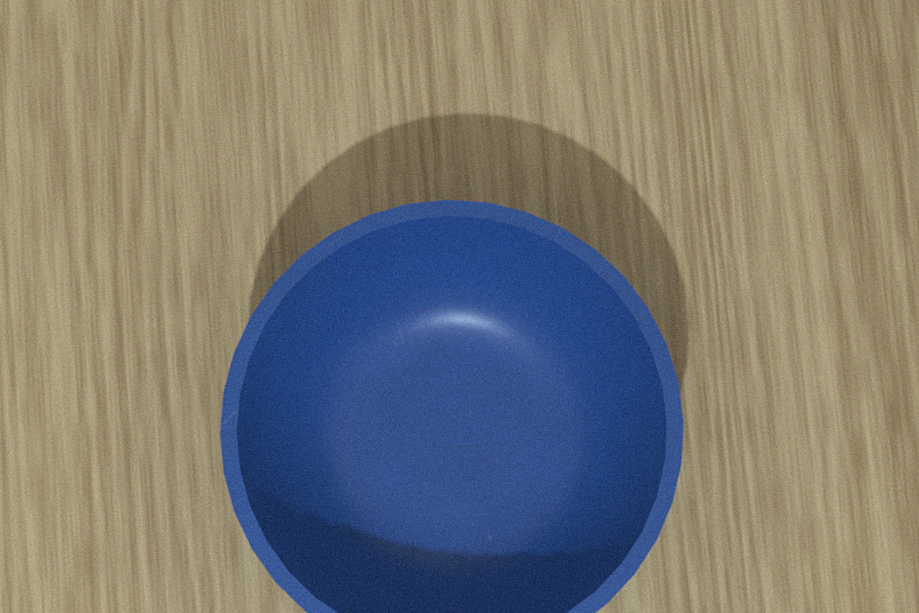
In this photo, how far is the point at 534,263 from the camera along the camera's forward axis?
342mm

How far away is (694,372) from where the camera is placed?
35.8 centimetres

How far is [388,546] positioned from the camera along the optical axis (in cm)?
34.8

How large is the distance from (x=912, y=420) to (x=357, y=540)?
0.362ft

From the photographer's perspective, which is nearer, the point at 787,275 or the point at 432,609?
the point at 432,609

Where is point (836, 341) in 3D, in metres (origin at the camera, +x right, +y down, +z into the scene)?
(0.074, 0.007, 0.359)

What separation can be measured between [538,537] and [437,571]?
0.020 metres

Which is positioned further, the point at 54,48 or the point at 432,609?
the point at 54,48

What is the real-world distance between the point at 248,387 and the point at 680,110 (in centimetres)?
10.4

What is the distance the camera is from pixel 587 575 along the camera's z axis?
1.092 feet

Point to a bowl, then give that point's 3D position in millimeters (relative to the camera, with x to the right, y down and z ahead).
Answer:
(451, 418), at (-1, 22, 353)

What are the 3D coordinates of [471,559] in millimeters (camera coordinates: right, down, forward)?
(2, 48, 348)

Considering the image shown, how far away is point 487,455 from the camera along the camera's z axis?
0.352 metres

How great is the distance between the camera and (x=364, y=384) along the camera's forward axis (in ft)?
1.161

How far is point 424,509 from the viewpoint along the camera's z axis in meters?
0.351

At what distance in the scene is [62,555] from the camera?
0.354 metres

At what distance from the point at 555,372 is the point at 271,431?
0.056 m
